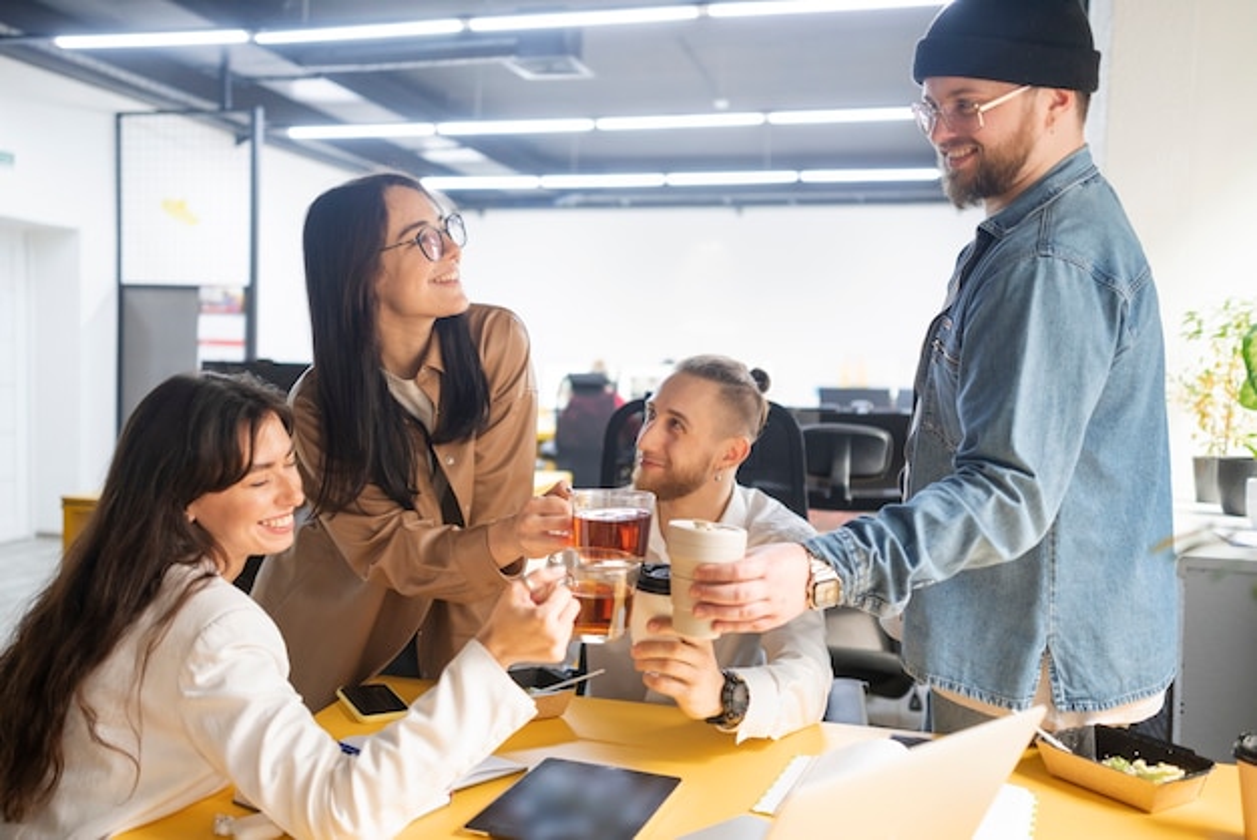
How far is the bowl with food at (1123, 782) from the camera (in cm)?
139.1
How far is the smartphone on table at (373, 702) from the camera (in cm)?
176.5
